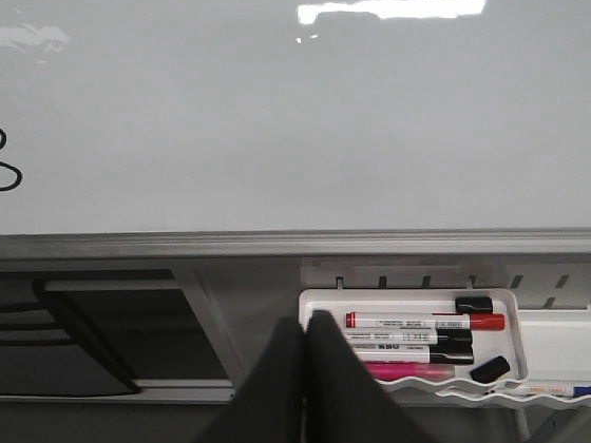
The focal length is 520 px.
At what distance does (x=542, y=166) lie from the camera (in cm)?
33.3

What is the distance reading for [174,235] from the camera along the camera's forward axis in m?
0.378

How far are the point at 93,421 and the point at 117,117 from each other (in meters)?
1.039

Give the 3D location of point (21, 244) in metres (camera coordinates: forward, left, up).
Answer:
(0.393, 0.203, -0.017)

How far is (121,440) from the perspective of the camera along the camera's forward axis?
1157mm

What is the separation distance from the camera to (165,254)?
38.0 centimetres

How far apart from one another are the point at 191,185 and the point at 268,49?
107mm

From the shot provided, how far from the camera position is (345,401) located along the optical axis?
7.9cm

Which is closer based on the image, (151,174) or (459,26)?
(459,26)

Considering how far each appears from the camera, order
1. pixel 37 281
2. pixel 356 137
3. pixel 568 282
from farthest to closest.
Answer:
pixel 37 281, pixel 568 282, pixel 356 137

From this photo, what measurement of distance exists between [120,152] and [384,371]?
0.289m

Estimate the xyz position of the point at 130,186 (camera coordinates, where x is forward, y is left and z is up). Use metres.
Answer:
(0.368, 0.116, 0.025)

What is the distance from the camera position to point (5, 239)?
0.394 metres

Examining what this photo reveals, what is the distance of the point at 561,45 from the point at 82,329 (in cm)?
52.4

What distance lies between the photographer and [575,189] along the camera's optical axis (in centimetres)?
33.7

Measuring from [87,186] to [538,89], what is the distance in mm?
307

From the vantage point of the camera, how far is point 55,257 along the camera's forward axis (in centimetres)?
39.2

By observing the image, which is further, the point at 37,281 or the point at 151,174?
the point at 37,281

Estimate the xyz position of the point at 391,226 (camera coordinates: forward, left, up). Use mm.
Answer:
(360, -67, -3)

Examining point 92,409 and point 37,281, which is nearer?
point 37,281

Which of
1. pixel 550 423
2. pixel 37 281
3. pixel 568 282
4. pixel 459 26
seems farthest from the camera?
pixel 550 423

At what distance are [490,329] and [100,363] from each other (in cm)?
45.0

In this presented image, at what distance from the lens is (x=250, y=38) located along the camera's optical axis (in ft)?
1.051
